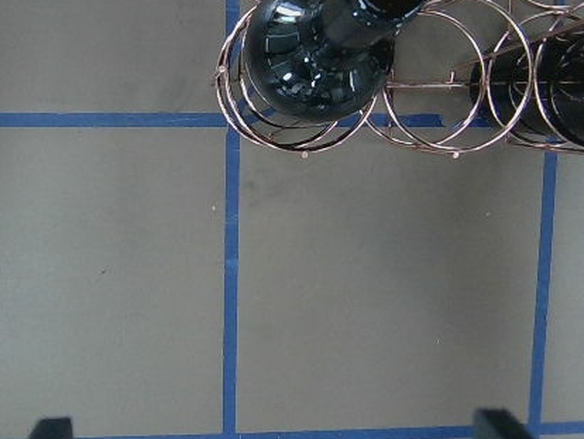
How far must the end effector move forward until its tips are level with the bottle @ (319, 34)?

Estimated 11.9 centimetres.

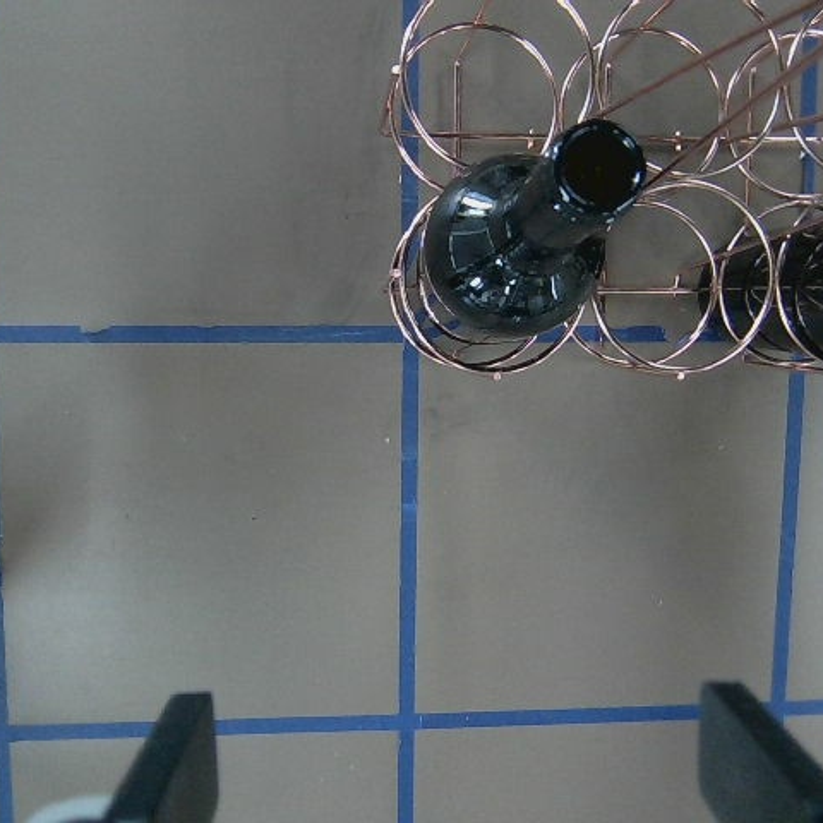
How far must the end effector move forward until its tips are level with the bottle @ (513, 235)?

Estimated 12.4 centimetres.

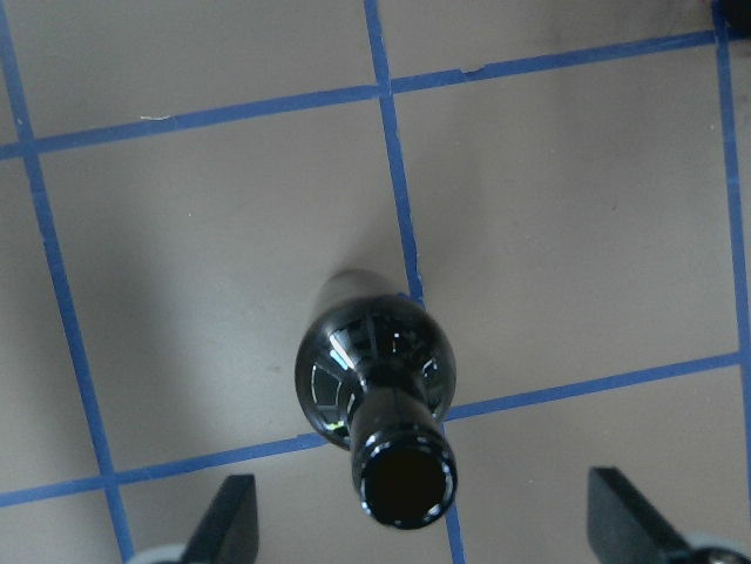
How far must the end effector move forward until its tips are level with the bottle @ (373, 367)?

Estimated 5.3 centimetres.

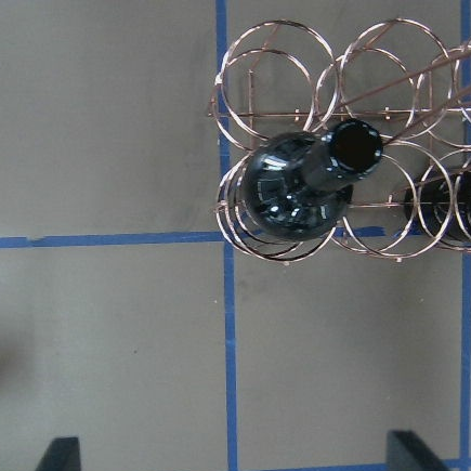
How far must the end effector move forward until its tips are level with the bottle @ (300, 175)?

Estimated 13.1 centimetres.

